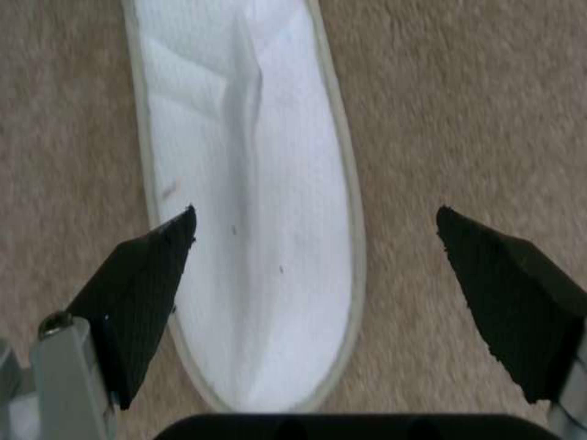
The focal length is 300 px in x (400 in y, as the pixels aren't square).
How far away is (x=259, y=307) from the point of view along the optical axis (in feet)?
0.55

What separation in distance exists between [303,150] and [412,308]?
9.2 centimetres

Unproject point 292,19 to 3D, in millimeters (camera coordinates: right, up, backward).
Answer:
(-2, 76, -155)

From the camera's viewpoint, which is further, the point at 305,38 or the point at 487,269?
the point at 305,38

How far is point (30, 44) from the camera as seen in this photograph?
0.494 feet

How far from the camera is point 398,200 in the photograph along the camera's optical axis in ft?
0.53

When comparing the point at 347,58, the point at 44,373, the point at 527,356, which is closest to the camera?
the point at 44,373

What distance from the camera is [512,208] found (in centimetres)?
16.4

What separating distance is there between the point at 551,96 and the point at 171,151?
0.20 m

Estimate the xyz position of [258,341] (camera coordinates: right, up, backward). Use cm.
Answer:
(-2.2, -5.5, -17.1)

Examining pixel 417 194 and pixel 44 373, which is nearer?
pixel 44 373

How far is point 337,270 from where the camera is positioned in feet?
0.55

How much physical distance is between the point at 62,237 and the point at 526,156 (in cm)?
25.8

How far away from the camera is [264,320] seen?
16.9 cm

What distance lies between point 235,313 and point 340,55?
0.12 meters

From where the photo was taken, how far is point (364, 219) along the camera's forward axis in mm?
164

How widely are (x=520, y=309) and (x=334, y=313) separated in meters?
0.10

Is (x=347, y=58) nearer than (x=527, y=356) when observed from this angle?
No

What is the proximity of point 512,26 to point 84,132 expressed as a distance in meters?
0.23

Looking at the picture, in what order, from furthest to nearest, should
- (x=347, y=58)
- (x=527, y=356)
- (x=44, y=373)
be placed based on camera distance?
(x=347, y=58) → (x=527, y=356) → (x=44, y=373)

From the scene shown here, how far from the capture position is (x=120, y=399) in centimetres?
7.4

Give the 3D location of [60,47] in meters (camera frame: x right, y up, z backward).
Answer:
(-0.122, 0.064, -0.151)

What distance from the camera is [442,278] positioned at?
168mm
